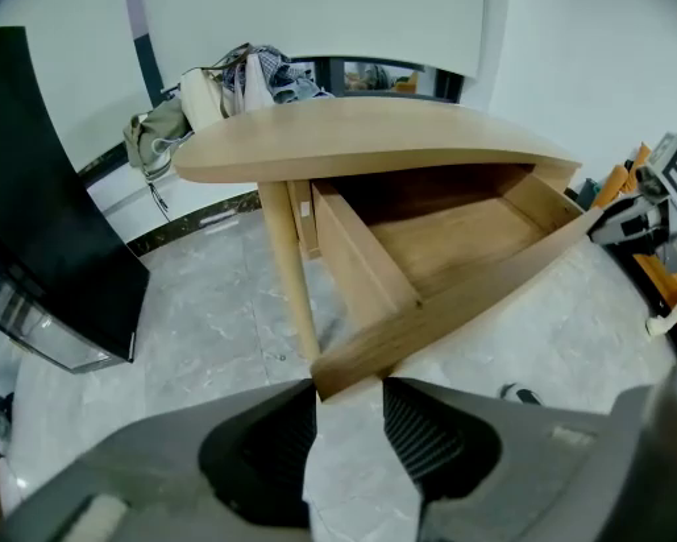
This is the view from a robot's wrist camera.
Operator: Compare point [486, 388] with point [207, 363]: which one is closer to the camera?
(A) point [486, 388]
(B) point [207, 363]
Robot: A
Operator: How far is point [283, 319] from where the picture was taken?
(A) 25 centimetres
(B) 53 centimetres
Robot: B
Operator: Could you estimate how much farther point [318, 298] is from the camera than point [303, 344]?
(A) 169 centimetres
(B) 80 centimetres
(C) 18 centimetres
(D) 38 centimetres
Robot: C
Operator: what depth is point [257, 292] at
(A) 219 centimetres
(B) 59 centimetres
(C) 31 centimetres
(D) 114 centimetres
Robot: B
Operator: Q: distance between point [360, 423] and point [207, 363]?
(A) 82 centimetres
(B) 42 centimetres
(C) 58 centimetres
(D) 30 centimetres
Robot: B
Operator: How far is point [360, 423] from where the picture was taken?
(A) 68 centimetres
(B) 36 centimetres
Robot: B
